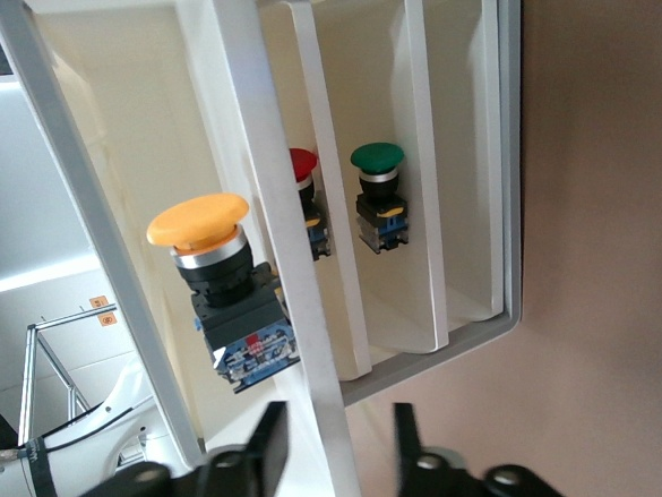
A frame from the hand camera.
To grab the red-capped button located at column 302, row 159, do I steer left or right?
Confirmed: left.
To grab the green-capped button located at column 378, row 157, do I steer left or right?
Confirmed: right.
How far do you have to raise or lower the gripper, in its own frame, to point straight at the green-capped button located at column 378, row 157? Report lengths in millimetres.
Move the gripper 133mm up.
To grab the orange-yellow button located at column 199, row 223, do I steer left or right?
Confirmed: left.
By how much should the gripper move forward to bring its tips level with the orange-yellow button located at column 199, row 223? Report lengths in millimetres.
It's 42mm.
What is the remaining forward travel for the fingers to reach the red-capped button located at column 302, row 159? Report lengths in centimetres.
Roughly 13.4cm ahead of the tips.
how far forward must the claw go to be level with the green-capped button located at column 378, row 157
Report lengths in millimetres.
The green-capped button located at column 378, row 157: 160mm.
